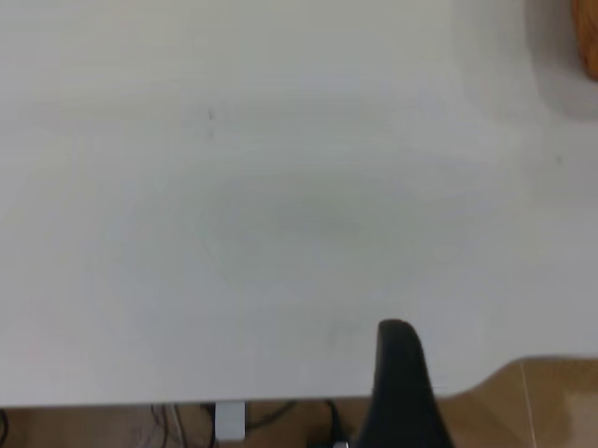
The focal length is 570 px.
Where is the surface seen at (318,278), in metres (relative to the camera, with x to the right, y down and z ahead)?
(0.010, 0.036, 0.430)

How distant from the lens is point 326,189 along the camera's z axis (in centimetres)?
45.5

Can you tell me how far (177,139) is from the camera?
47.2cm

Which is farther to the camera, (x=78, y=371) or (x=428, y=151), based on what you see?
(x=428, y=151)

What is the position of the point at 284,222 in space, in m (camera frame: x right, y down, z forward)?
(-0.016, -0.006, 0.446)

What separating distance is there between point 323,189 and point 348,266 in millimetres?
67

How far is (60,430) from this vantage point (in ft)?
4.017

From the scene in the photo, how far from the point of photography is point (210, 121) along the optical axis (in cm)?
47.7

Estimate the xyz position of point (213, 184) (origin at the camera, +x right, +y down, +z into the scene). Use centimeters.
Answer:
(-7.4, -3.7, 45.8)

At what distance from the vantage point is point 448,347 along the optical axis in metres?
0.409

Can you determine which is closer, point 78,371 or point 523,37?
point 78,371

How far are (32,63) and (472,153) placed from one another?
380mm

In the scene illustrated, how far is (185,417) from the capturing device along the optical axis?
121.1 cm

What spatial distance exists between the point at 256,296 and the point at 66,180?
0.182 metres

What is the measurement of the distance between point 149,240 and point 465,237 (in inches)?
9.55

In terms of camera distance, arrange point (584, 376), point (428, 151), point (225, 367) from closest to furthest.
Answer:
point (225, 367) → point (428, 151) → point (584, 376)

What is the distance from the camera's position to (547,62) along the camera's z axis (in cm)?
48.8

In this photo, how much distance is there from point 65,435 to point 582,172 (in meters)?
1.158

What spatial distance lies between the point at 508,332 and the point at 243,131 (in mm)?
258

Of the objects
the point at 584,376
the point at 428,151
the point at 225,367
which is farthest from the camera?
the point at 584,376

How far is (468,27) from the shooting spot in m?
0.502

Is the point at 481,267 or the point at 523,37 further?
the point at 523,37

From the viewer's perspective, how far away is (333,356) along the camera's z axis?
40.9 cm
